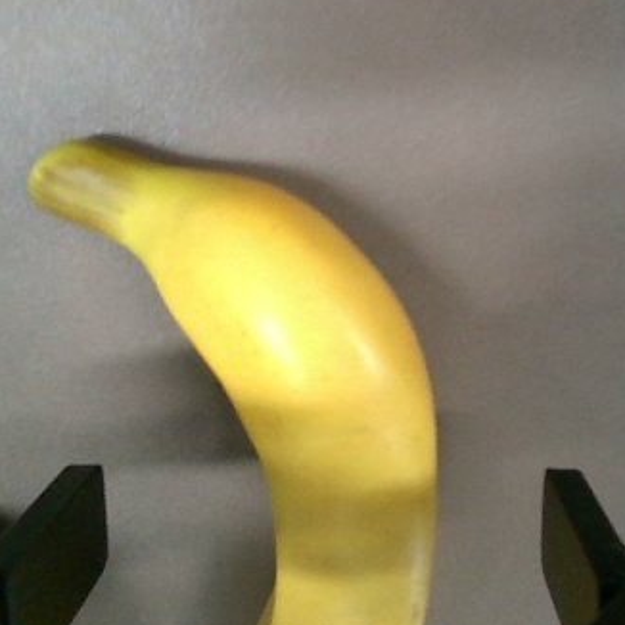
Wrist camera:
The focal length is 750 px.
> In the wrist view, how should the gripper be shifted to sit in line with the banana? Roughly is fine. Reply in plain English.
0 cm left and 5 cm up.
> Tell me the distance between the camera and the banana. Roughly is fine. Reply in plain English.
About 14 cm from the camera.
